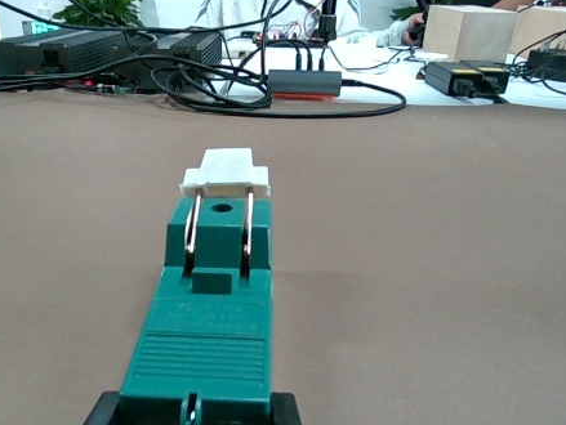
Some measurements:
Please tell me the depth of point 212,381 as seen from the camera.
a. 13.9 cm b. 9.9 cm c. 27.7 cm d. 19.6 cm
a
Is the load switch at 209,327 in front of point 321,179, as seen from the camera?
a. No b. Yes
b
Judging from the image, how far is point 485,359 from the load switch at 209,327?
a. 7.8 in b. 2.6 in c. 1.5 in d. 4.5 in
d
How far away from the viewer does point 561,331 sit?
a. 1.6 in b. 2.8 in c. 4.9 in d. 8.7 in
d
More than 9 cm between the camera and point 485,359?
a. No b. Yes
b
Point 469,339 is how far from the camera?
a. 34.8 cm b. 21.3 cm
b
